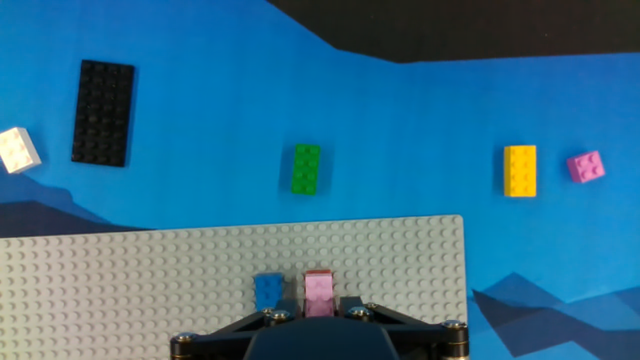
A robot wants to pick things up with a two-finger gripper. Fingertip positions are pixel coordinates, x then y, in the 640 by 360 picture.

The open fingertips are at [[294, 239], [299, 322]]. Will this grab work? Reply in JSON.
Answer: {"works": false, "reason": "slips"}

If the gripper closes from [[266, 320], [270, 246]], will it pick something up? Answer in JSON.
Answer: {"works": true}

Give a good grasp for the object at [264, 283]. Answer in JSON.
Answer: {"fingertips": [[266, 241], [273, 325]]}

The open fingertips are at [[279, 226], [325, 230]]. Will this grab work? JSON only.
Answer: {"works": false, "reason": "misses"}

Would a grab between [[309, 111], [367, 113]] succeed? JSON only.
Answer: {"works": false, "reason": "misses"}

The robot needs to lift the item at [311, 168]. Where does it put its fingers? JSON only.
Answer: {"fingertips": [[276, 167], [334, 171]]}

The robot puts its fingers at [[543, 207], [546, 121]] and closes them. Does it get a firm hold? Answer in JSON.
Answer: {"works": false, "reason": "misses"}

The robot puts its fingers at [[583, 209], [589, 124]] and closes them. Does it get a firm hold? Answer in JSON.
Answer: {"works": true}

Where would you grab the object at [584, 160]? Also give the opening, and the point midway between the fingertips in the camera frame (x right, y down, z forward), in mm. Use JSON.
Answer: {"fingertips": [[555, 175], [610, 157]], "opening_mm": 39, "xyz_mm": [170, -13, 298]}

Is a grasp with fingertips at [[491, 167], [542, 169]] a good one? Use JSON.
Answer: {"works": true}

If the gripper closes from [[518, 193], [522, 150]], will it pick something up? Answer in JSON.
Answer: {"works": false, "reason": "too_narrow"}

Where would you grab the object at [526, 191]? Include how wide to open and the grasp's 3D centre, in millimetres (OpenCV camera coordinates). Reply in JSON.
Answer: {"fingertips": [[488, 171], [546, 171]], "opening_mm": 38, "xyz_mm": [127, -10, 296]}

